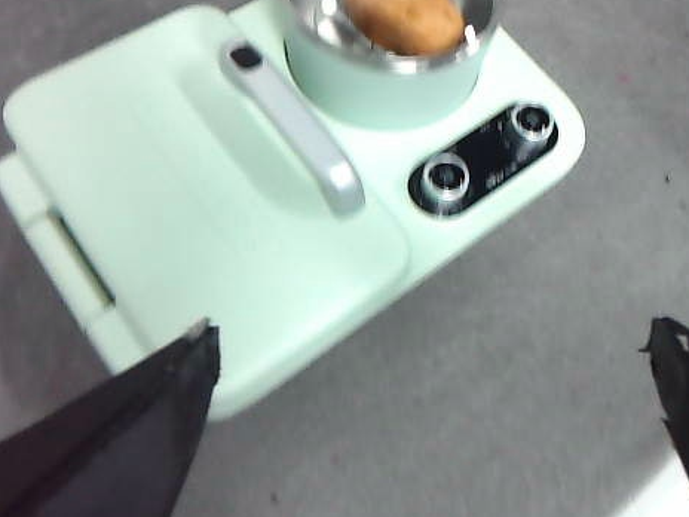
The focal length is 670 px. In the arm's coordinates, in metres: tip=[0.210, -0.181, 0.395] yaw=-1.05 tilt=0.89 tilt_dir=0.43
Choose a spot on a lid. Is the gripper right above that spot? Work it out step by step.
Lid: at (198, 217)
Spot straight below the gripper: (382, 509)
Offset right in the picture ≈ -0.123 m
Offset up in the picture ≈ 0.157 m
Picture right, in the arm's axes = (cos(yaw), sin(yaw)) = (cos(-1.05), sin(-1.05)) = (0.498, -0.867)
Picture up, in the arm's axes = (-sin(yaw), cos(yaw)) = (0.867, 0.498)
Move = offset right · picture right + offset up · picture up = -0.123 · (0.498, -0.867) + 0.157 · (0.867, 0.498) = (0.075, 0.185) m
New position = tip + move = (0.210, -0.181) + (0.075, 0.185) = (0.285, 0.004) m
Length of the move = √(0.075² + 0.185²) = 0.200 m
Lined up (within 0.02 m)? 0.200 ≥ 0.02, so no
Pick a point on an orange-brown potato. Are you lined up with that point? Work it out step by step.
Orange-brown potato: at (410, 20)
Spot straight below the gripper: (382, 509)
Offset right in the picture ≈ 0.005 m
Offset up in the picture ≈ 0.286 m
Picture right, in the arm's axes = (cos(yaw), sin(yaw)) = (cos(-1.05), sin(-1.05)) = (0.498, -0.867)
Picture up, in the arm's axes = (-sin(yaw), cos(yaw)) = (0.867, 0.498)
Move = offset right · picture right + offset up · picture up = 0.005 · (0.498, -0.867) + 0.286 · (0.867, 0.498) = (0.250, 0.138) m
New position = tip + move = (0.210, -0.181) + (0.250, 0.138) = (0.460, -0.043) m
Length of the move = √(0.250² + 0.138²) = 0.286 m
Lined up (within 0.02 m)? 0.286 ≥ 0.02, so no
